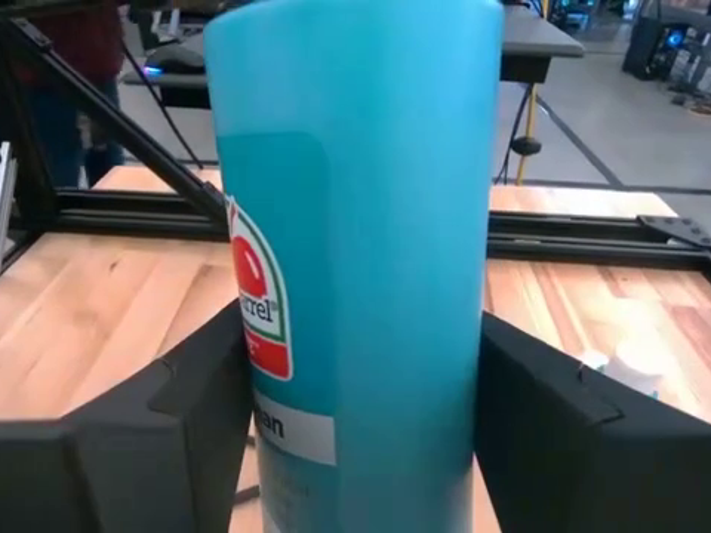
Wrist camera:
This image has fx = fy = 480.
For this image, determine the depth of point (x=408, y=128). (in mm)
66 millimetres

Which of point (x=682, y=227) and the teal bottle near (x=351, y=253) is at the front, depth-wise?
the teal bottle near (x=351, y=253)

Is the camera closer to point (x=710, y=80) than to point (x=559, y=222)? Reply YES or NO.
NO

